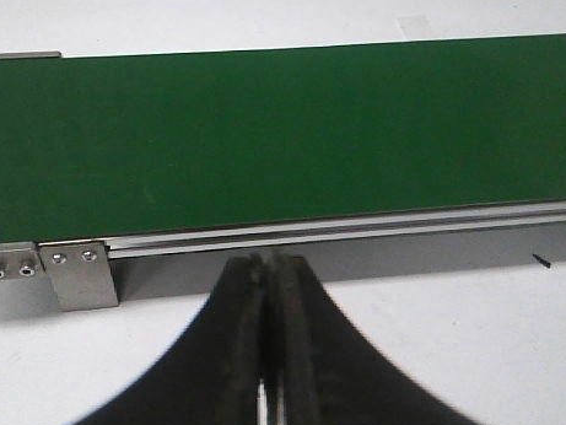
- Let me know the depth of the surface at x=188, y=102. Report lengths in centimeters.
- around 38.6 cm
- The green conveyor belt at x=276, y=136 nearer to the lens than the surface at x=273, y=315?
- nope
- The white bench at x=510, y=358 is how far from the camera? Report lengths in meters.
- around 0.379 m
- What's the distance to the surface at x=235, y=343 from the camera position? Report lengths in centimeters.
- around 8.0 cm
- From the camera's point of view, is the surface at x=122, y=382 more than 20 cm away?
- yep
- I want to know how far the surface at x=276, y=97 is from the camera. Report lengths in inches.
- around 15.6 in
